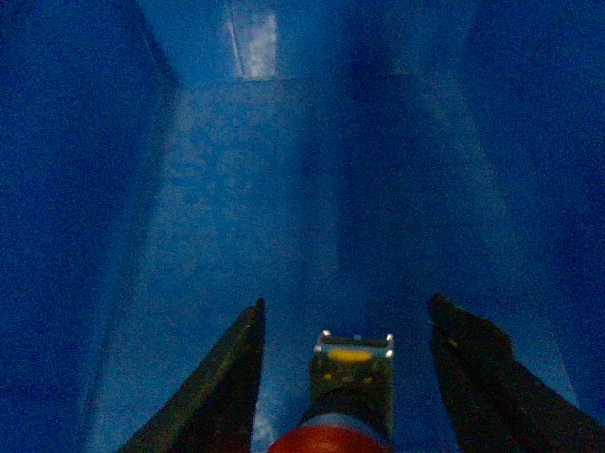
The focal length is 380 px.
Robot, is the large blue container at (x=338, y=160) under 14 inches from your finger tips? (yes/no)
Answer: Yes
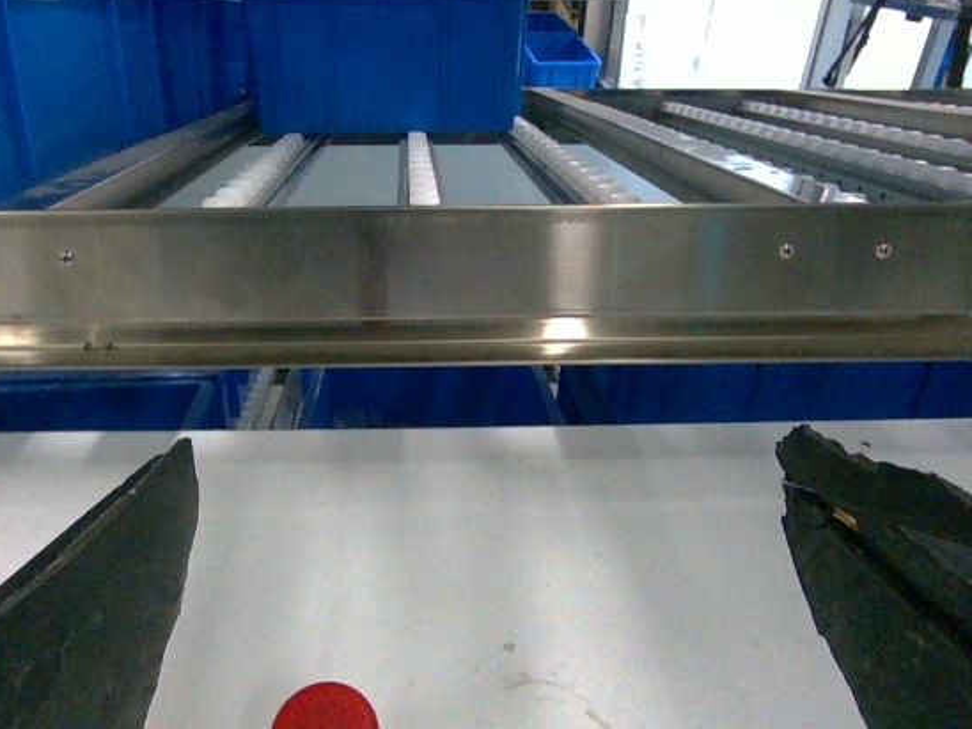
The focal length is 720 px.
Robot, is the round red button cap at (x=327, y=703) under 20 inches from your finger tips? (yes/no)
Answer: Yes
